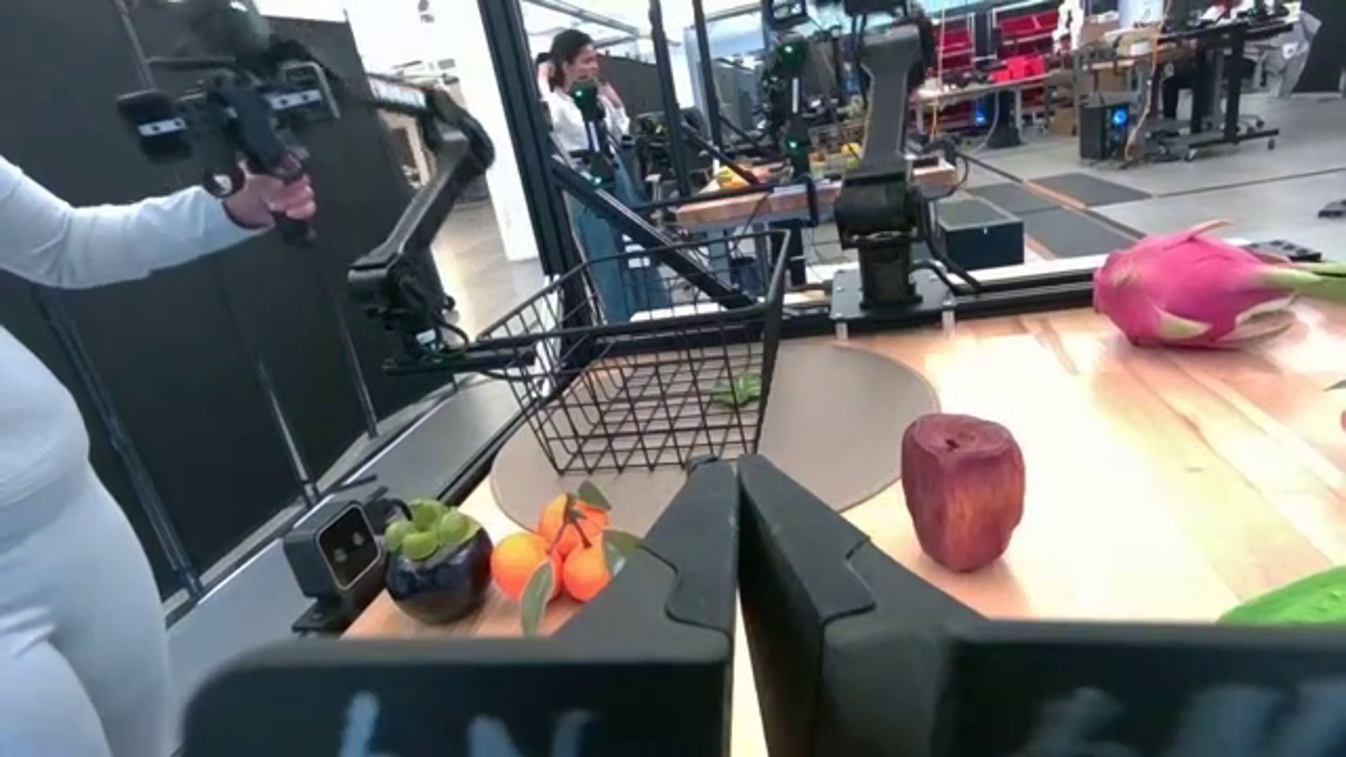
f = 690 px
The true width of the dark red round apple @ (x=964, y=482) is 6 cm.
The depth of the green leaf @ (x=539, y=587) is 37 cm.
